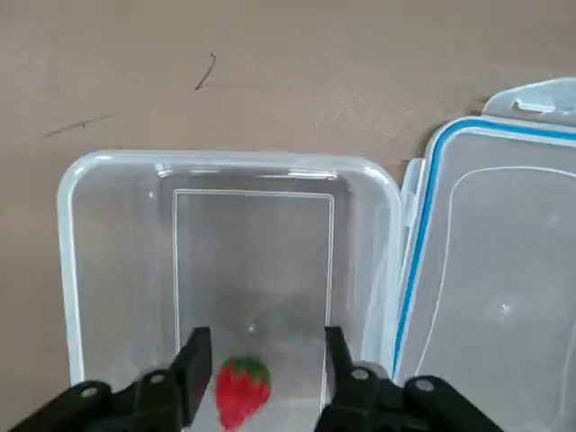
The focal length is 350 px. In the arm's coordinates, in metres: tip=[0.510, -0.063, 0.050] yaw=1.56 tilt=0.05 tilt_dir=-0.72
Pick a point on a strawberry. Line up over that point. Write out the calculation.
Strawberry: pixel (241, 392)
Where the gripper would land: (277, 300)
Error right in the image ≈ -0.018 m
Error up in the image ≈ -0.042 m
Image right, in the arm's axes = (cos(yaw), sin(yaw)) = (cos(1.56), sin(1.56)) = (0.011, 1.000)
Image up, in the arm's axes = (-sin(yaw), cos(yaw)) = (-1.000, 0.011)
Move = error right × image right + error up × image up = -0.018 × (0.011, 1.000) + (-0.042) × (-1.000, 0.011) = (0.042, -0.018) m
New position = tip + move = (0.510, -0.063) + (0.042, -0.018) = (0.552, -0.081) m
Distance to move = √(0.042² + (-0.018)²) = 0.046 m
Already lined up (within 0.02 m)? 0.046 ≥ 0.02, so no
